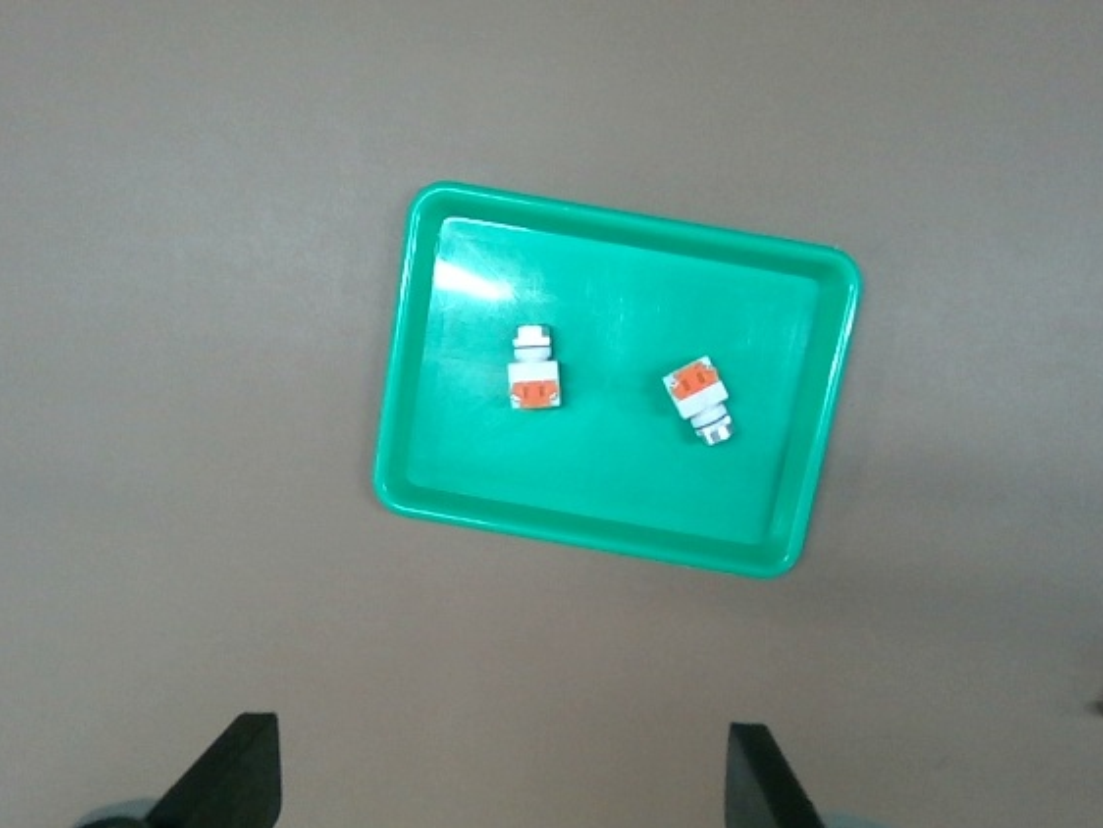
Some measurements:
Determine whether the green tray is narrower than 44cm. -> Yep.
